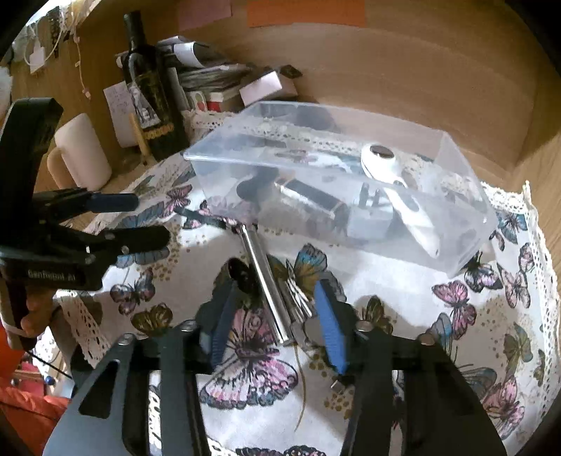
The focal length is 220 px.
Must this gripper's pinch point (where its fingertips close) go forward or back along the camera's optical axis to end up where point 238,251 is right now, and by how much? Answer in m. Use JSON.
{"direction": "forward", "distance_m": 0.055}

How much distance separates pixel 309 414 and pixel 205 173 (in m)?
0.195

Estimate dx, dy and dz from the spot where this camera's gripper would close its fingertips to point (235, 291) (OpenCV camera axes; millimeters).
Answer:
(-21, -6, -22)

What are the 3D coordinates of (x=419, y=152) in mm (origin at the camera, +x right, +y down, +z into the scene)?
(199, -110, 235)

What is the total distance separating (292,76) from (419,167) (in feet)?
0.820

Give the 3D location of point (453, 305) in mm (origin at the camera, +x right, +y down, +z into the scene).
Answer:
(151, 61, 128)

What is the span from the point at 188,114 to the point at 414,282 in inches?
15.39

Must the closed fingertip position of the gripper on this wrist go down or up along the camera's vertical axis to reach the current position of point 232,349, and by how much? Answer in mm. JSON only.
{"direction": "down", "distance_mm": 42}

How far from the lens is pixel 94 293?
15.5 cm

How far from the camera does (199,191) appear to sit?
239 millimetres

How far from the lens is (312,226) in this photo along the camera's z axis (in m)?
0.176

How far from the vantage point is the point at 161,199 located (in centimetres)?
24.0

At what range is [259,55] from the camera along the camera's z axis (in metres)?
0.295

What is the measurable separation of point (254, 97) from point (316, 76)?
11.4 cm

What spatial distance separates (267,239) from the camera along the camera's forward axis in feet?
0.622

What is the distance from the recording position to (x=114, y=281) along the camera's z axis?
6.51 inches

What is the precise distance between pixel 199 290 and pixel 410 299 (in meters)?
0.168

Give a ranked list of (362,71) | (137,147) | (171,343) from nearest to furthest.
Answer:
(171,343)
(362,71)
(137,147)

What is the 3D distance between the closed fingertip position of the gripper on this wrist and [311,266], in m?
0.050

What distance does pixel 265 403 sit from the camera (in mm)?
103

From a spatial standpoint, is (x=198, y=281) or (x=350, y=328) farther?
(x=198, y=281)

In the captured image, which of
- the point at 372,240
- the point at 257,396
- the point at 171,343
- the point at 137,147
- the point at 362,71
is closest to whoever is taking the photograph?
the point at 171,343

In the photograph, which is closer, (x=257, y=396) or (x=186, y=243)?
(x=257, y=396)

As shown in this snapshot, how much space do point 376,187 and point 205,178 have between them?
137 mm

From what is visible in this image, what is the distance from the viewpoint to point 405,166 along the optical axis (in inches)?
9.91

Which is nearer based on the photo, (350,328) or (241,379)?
(350,328)

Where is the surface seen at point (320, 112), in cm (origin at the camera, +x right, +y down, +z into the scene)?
(5.7, -15.1, 23.9)
